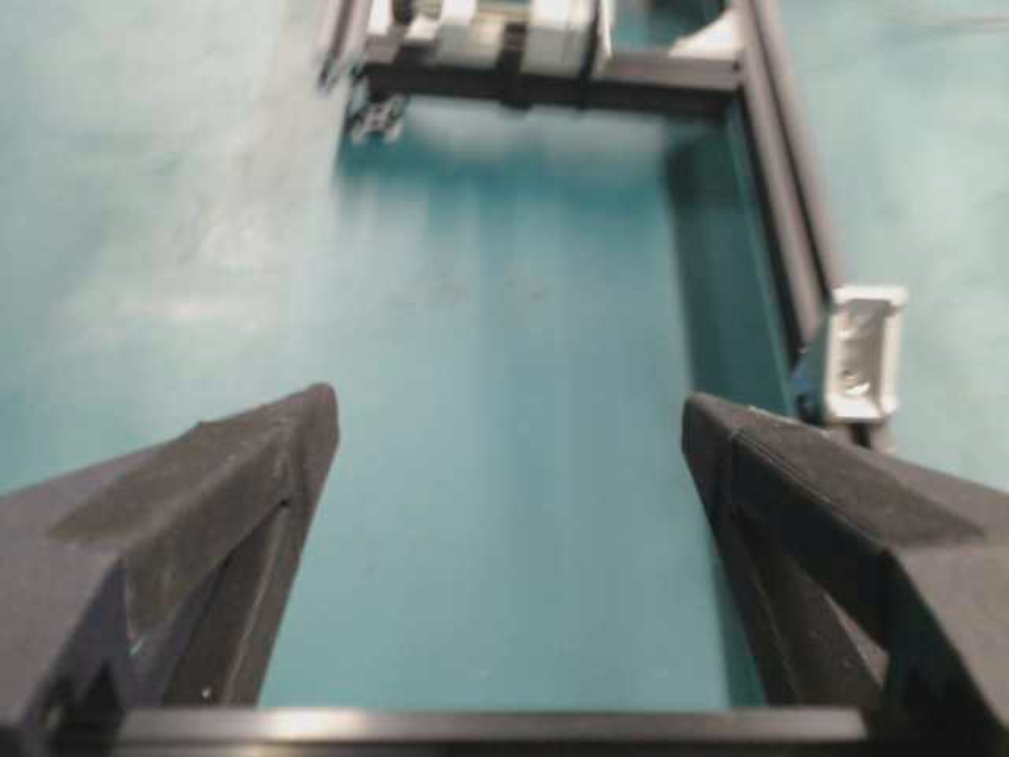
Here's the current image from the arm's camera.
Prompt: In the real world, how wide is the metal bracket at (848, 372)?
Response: About 2.6 cm

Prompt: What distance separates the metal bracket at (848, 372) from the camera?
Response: About 29.4 cm

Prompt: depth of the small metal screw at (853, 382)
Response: About 29.3 cm

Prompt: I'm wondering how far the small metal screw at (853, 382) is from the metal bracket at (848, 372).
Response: About 0.3 cm

